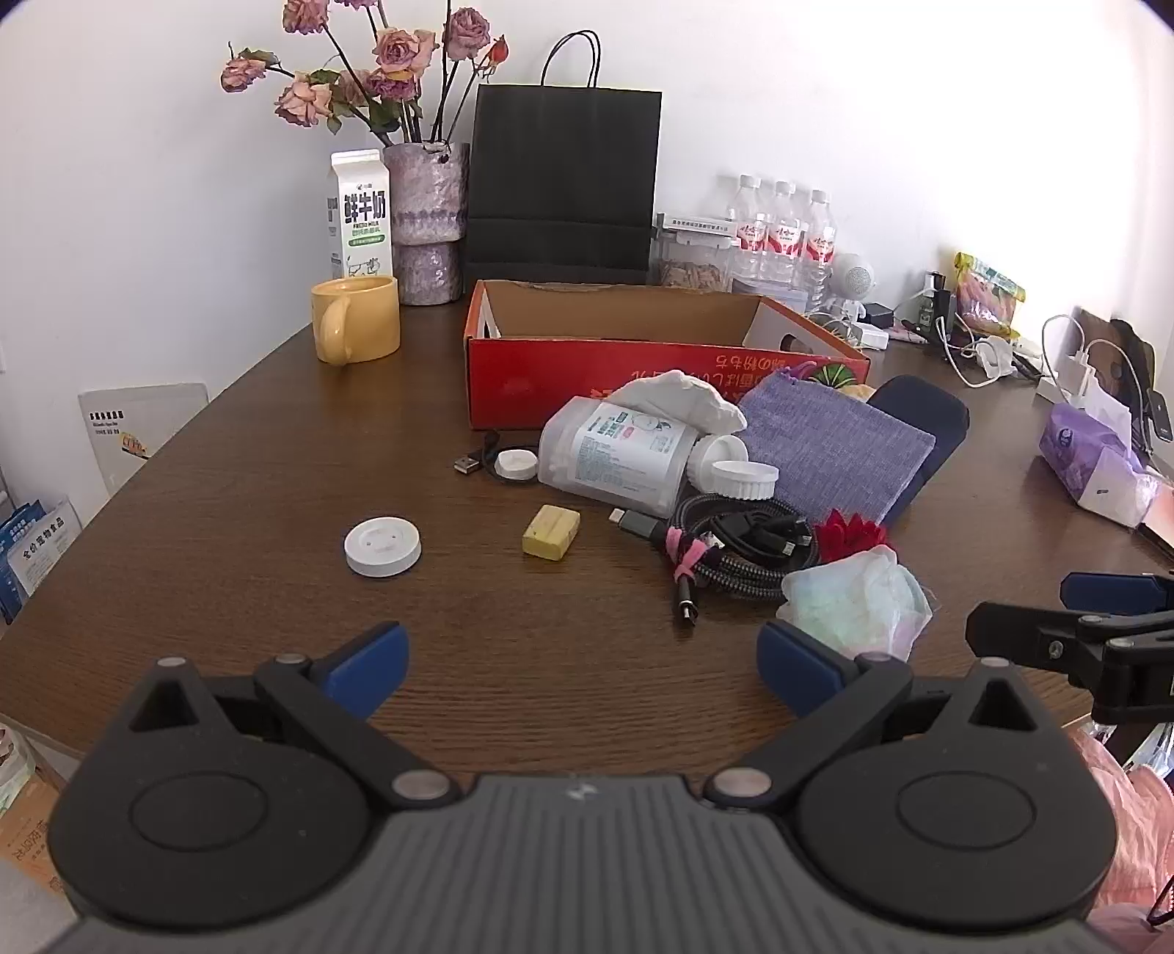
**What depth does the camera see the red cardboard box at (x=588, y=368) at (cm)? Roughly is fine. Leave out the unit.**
38

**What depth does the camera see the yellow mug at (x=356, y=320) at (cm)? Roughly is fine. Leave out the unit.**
50

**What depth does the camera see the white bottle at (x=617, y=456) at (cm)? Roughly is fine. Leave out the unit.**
30

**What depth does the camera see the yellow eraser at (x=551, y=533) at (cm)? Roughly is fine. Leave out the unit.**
28

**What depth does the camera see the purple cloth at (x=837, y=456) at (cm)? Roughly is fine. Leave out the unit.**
31

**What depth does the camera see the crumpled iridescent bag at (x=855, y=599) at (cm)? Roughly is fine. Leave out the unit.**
19

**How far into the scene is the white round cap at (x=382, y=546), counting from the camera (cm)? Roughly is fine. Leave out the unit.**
27

